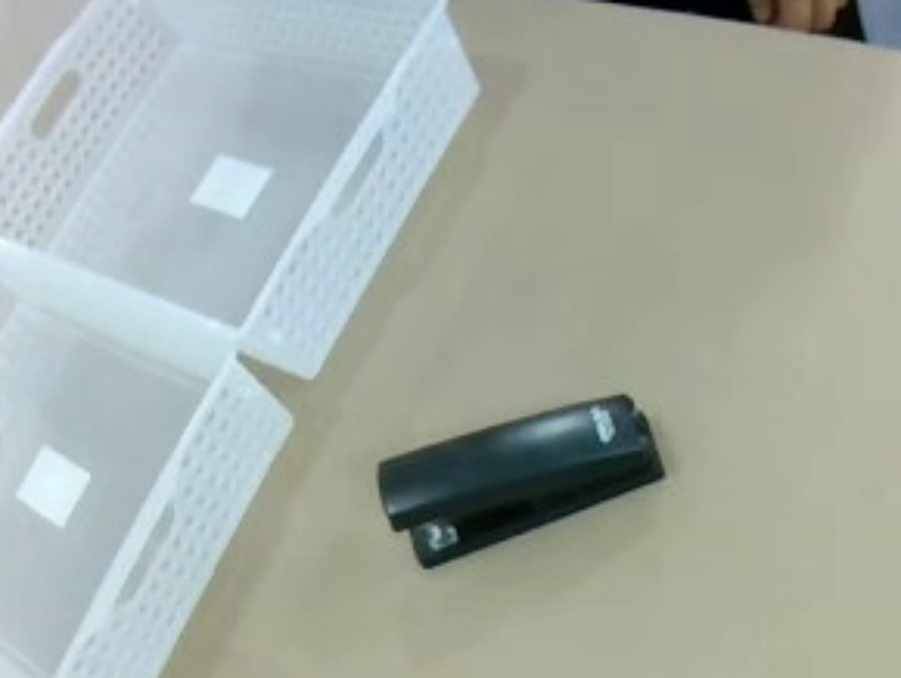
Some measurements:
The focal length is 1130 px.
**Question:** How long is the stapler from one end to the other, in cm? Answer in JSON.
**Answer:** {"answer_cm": 11.6}

